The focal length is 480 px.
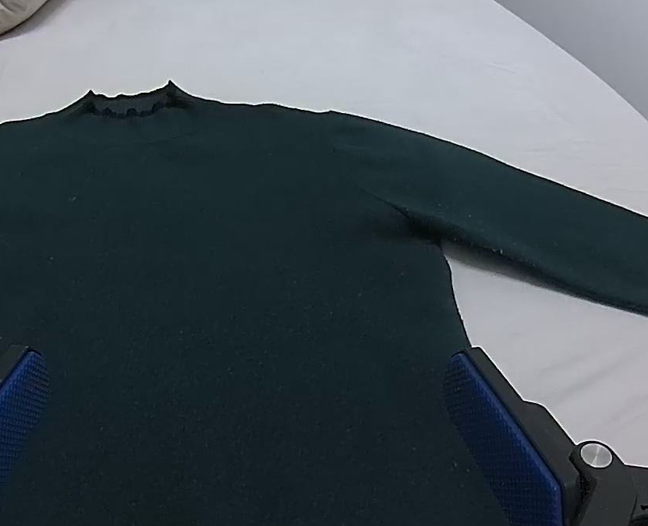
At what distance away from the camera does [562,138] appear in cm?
50.1

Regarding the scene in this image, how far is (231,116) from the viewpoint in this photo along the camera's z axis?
0.448 m

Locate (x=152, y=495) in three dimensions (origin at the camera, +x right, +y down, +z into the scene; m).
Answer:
(-0.084, 0.124, 0.221)

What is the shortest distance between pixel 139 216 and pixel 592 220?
394 mm

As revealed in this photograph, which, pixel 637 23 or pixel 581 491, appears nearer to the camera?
pixel 581 491

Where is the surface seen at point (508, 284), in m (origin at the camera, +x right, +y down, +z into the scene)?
(0.144, 0.019, 0.358)

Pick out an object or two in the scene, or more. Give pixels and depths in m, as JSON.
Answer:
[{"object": "pale grey bed sheet", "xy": [416, 42], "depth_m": 0.641}]

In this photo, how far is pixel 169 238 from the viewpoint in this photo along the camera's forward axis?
0.334 m

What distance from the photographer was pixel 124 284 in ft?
1.001

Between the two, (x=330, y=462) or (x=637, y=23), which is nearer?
(x=330, y=462)

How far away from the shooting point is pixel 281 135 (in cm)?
43.2

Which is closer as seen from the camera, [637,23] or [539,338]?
[539,338]

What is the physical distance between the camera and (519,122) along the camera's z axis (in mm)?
515

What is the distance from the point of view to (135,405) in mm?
255

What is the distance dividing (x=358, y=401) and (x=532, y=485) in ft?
0.641

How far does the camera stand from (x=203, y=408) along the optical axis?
0.858 feet

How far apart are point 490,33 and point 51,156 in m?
0.677

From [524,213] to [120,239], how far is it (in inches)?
12.92
